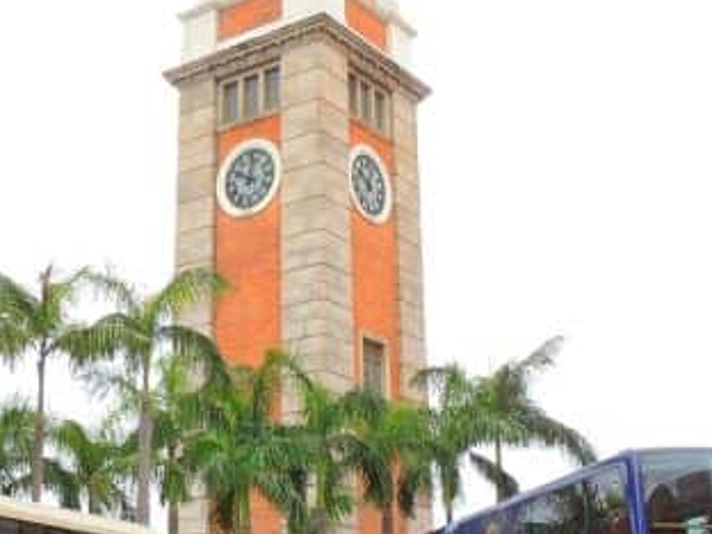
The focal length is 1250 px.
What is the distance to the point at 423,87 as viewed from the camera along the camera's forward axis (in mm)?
47064

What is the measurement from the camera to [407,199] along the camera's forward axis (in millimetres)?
45163

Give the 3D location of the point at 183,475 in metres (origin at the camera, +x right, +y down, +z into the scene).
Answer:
(-4.13, 5.00, 29.68)

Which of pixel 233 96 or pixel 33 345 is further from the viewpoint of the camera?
pixel 233 96

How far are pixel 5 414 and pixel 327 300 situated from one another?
11503 millimetres

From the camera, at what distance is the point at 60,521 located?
1695 cm

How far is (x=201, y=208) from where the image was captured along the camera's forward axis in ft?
141

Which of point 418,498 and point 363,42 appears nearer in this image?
point 418,498

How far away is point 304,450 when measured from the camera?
89.6 feet

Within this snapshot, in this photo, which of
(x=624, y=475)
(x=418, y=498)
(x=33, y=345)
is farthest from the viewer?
(x=418, y=498)

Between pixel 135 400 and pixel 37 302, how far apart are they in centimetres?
419

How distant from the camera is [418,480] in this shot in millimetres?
29312

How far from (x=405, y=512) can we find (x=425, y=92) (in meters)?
21.7

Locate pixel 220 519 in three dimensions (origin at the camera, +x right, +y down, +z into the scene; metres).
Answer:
(-2.98, 5.51, 27.19)

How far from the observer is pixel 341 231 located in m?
40.4

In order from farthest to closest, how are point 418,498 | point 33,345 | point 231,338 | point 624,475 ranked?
1. point 231,338
2. point 418,498
3. point 33,345
4. point 624,475

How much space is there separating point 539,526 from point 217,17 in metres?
34.1

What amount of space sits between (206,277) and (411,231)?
16.0m

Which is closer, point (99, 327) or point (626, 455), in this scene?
point (626, 455)

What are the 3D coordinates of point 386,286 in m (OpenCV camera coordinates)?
(1.01, 0.66, 42.79)

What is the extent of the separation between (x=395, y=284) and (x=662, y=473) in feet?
102

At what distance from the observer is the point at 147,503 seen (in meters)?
25.9

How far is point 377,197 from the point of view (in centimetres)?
4360
